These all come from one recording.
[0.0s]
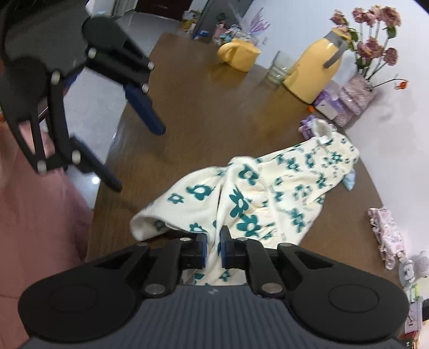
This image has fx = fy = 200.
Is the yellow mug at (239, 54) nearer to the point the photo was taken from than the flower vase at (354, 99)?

Yes

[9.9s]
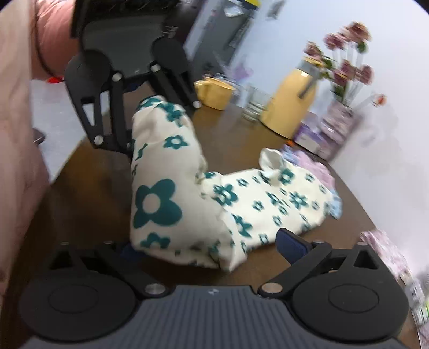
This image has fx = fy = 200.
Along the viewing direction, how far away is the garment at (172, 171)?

112 mm

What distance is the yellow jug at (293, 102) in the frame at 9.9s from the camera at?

618 mm

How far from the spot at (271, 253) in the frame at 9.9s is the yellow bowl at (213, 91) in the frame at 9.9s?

492 mm

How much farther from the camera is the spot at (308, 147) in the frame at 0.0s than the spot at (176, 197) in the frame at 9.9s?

253 mm

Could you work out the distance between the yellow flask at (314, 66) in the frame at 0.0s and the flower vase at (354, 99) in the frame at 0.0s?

234 mm

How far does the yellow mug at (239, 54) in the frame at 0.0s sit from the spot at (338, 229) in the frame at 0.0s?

526 mm

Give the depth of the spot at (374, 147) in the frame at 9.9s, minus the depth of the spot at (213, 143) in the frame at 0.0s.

277 mm

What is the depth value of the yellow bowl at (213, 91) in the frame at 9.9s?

561 mm

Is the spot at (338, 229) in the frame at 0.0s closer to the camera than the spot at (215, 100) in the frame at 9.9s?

Yes

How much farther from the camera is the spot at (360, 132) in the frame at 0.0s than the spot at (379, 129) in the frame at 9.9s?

112 mm

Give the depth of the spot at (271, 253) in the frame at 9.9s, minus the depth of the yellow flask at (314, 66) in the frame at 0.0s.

-301 mm

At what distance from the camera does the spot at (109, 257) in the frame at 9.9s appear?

71 mm

